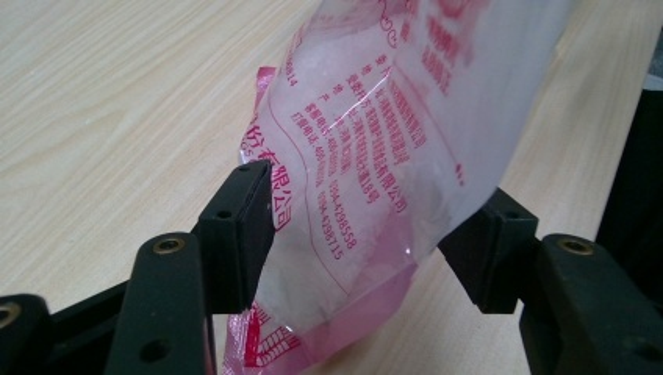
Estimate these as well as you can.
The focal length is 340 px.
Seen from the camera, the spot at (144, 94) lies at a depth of 197 mm.
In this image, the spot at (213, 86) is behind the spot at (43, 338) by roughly 143 mm.
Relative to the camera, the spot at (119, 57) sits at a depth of 214 mm.
